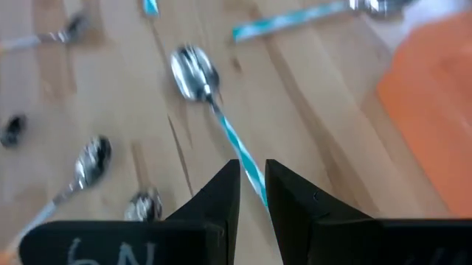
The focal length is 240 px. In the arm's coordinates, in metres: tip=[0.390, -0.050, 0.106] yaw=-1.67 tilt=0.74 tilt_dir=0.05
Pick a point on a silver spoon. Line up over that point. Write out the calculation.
Silver spoon: pixel (194, 71)
Spot straight below the gripper: (263, 194)
Offset right in the image ≈ -0.059 m
Offset up in the image ≈ 0.113 m
Image right, in the arm's axes = (cos(yaw), sin(yaw)) = (cos(-1.67), sin(-1.67)) = (-0.099, -0.995)
Image up, in the arm's axes = (-sin(yaw), cos(yaw)) = (0.995, -0.099)
Move = offset right * image right + offset up * image up = -0.059 * (-0.099, -0.995) + 0.113 * (0.995, -0.099) = (0.118, 0.048) m
Goal = tip + move = (0.390, -0.050) + (0.118, 0.048) = (0.508, -0.002) m
Distance to move = sqrt(0.118^2 + 0.048^2) = 0.127 m
Lined up to begin with (within 0.02 m)? 0.127 >= 0.02, so no
